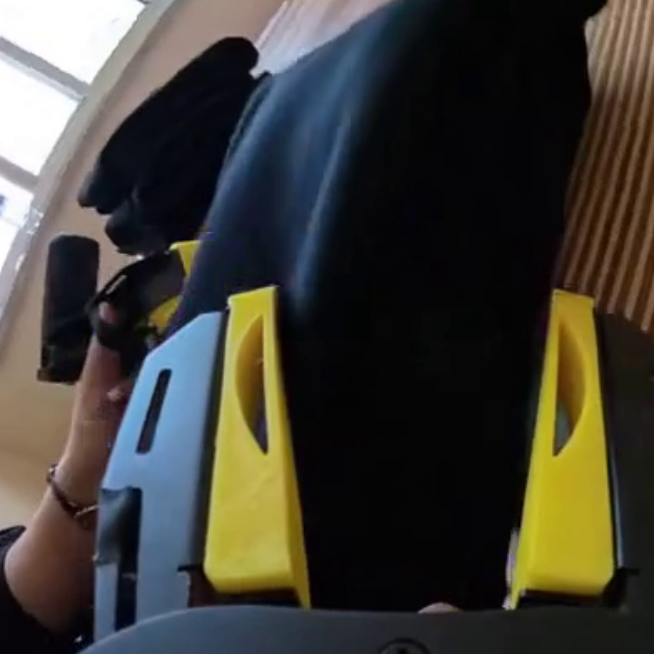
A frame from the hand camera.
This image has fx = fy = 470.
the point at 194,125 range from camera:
73.5 centimeters
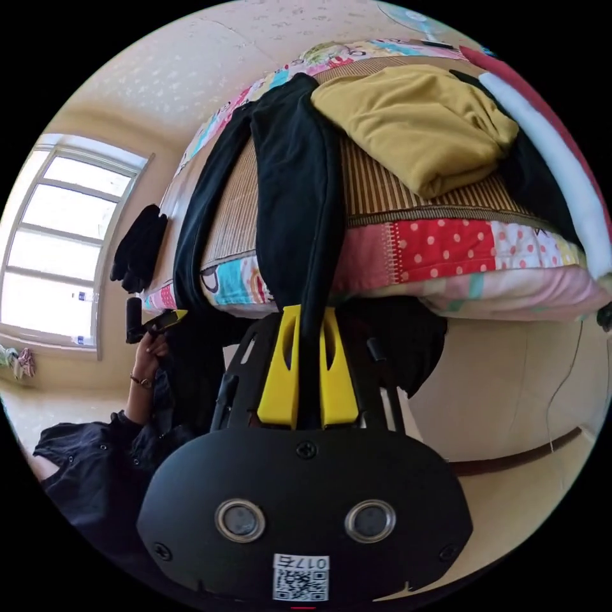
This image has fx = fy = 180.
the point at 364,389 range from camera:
6.7 centimeters
